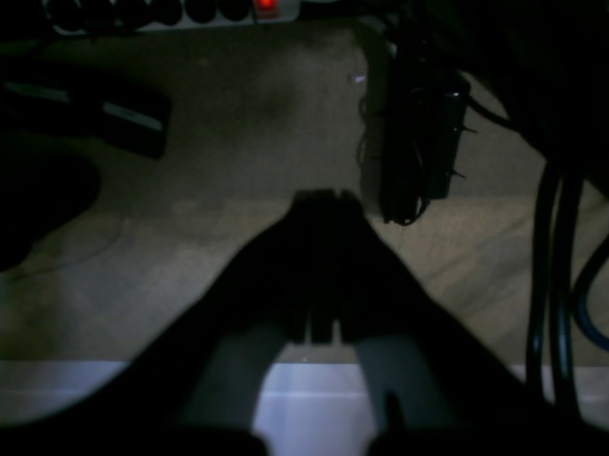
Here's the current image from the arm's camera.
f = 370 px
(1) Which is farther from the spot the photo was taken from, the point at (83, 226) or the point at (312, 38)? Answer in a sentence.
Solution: The point at (83, 226) is the farther one.
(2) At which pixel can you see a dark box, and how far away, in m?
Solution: (421, 146), 0.56 m
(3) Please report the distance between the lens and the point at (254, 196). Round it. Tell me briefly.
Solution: Close to 0.70 m.
